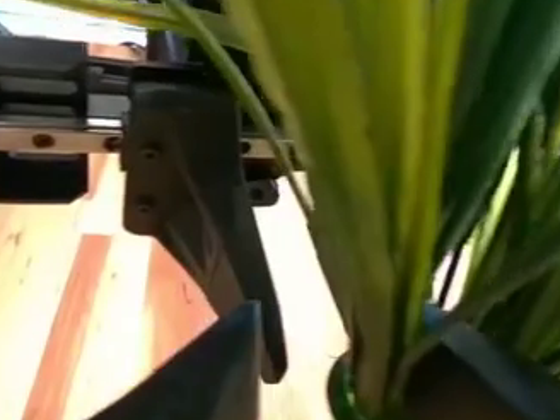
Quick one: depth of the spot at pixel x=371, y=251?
84 millimetres

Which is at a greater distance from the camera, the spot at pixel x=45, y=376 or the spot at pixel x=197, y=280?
The spot at pixel x=45, y=376

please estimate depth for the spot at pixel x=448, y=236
86 millimetres

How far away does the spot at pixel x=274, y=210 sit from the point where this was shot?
428 millimetres

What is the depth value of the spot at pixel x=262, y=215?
418 millimetres

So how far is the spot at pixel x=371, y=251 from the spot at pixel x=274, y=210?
345 millimetres

